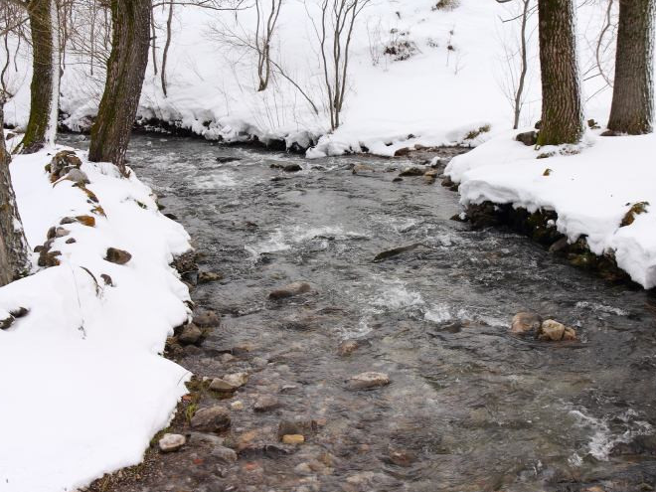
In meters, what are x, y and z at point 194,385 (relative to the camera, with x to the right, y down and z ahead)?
(-1.15, 1.20, 5.00)

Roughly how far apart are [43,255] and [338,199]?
21.8 ft

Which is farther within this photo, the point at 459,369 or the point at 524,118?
the point at 524,118

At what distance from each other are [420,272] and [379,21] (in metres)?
18.8

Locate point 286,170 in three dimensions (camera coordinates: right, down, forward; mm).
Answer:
(-1007, -1849, 14124)

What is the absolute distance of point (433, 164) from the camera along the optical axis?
13616 mm

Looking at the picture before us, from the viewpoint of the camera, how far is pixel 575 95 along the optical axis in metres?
9.65

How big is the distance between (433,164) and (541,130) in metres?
3.70

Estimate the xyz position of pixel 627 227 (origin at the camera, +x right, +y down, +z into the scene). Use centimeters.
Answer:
(361, -23, 685)

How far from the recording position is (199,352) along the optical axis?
18.6ft

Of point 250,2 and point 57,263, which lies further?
point 250,2

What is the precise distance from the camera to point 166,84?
22729 mm

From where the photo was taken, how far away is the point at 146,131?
68.0ft

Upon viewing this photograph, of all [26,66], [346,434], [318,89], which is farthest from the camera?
[26,66]

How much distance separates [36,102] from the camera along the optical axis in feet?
36.0

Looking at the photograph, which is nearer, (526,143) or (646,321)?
(646,321)

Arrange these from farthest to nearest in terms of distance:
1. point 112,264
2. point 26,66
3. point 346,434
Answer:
point 26,66, point 112,264, point 346,434

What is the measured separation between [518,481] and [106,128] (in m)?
8.34

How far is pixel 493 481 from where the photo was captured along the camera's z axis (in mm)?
3799

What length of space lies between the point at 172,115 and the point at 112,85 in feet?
38.5

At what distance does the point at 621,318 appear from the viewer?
5965mm

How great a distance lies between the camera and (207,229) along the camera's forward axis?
9.75 metres

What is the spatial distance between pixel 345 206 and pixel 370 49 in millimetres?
14197
